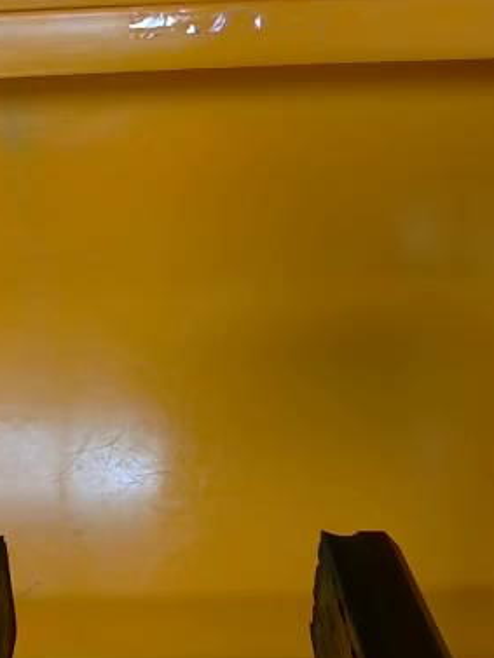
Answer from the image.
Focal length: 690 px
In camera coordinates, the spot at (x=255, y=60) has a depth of 15.7 centimetres.
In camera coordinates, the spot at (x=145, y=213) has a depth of 23.5 centimetres.
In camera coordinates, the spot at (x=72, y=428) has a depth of 27.1 centimetres.
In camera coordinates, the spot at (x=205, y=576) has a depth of 30.9 centimetres.
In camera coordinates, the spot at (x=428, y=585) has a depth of 32.1 centimetres.
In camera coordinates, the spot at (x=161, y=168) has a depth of 22.9 centimetres.
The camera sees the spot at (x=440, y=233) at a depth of 24.9 centimetres.
